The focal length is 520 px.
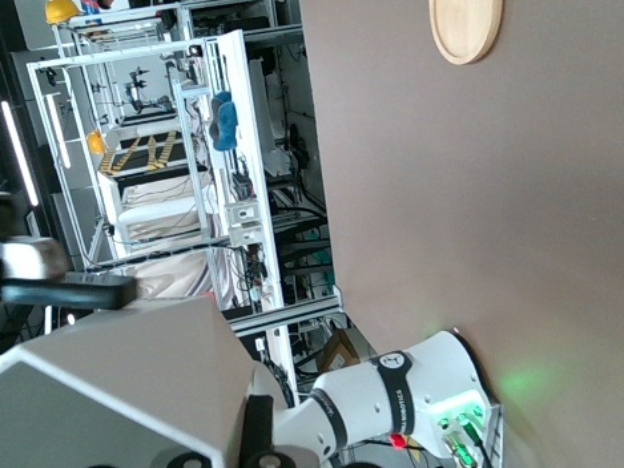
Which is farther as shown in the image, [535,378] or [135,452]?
[535,378]

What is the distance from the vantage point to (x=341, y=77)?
3.605 ft

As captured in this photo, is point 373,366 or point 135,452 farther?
point 373,366

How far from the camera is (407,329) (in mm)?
1036

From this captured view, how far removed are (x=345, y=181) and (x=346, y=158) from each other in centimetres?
6.3

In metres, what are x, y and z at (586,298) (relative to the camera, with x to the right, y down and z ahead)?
(0.284, 0.067, 0.551)

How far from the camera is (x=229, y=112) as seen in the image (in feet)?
9.179

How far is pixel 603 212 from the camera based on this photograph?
50.7cm

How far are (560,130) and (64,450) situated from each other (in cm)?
53.5

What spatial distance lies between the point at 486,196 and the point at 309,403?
1.275ft

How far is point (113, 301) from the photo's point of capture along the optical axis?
196mm

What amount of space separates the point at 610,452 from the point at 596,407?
4.8 cm

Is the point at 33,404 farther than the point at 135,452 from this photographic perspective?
No

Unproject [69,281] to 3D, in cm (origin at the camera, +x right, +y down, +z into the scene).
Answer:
(-9.9, 1.9, 20.5)

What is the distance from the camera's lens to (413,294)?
978 mm

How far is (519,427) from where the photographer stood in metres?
0.724

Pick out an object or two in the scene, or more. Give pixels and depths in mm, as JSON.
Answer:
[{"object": "brown table", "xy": [540, 220], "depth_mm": 594}, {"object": "white cup", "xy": [49, 434], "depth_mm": 146}]

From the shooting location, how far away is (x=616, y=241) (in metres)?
0.498
